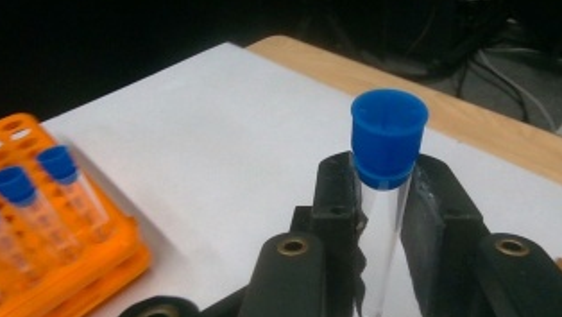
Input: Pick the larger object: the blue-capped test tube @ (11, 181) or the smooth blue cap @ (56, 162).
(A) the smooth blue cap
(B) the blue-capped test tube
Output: B
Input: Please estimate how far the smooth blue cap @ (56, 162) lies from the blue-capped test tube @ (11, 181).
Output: 2.2 cm
